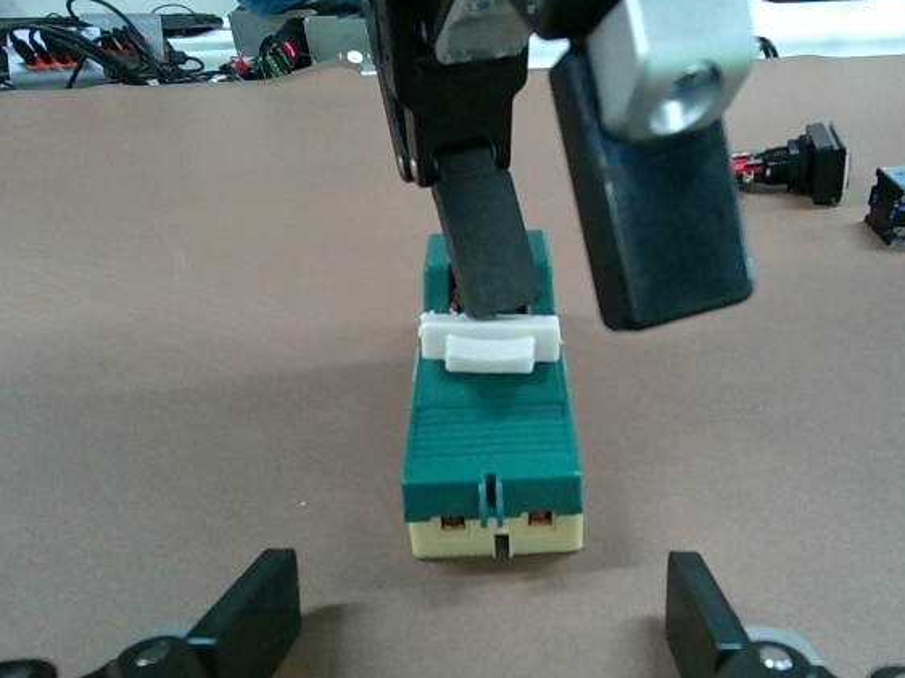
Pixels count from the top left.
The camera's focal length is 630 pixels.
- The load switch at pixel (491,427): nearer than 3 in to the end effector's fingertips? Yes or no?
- Yes
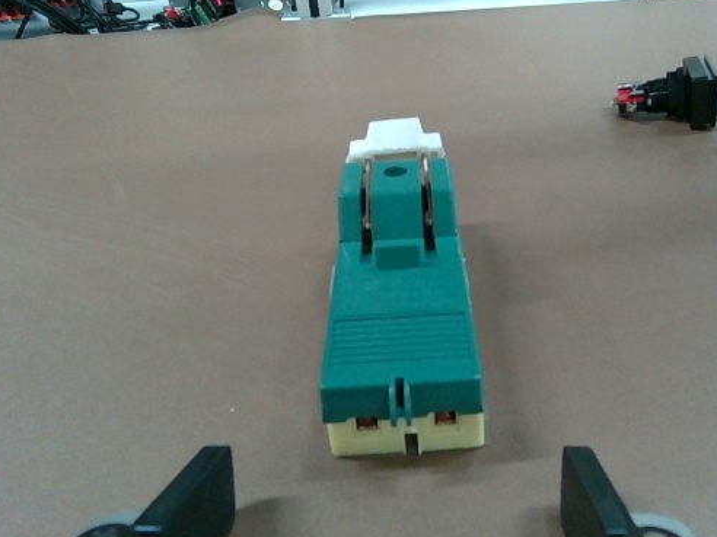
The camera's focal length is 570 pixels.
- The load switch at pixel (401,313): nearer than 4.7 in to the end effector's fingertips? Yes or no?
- Yes
